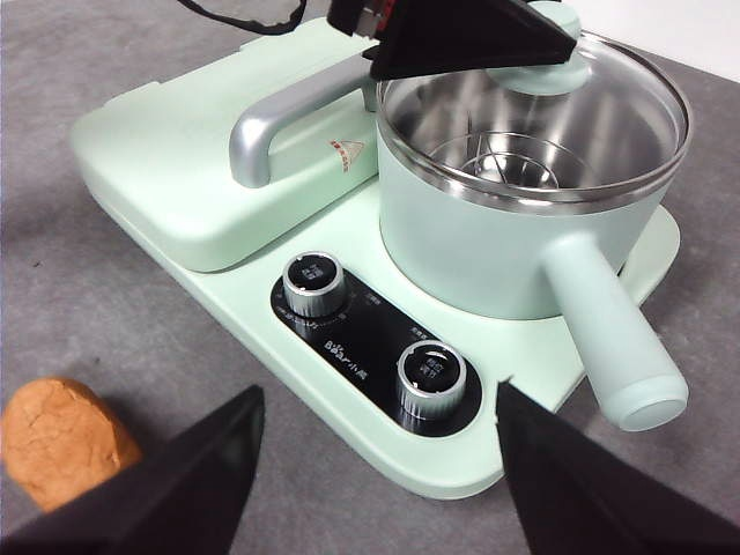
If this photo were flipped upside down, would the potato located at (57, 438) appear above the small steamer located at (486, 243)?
Yes.

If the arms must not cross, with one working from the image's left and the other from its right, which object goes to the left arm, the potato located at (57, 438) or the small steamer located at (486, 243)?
The potato.

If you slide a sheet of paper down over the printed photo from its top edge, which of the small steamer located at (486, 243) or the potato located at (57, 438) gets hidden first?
The small steamer.

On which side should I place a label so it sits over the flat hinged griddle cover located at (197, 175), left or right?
Left.

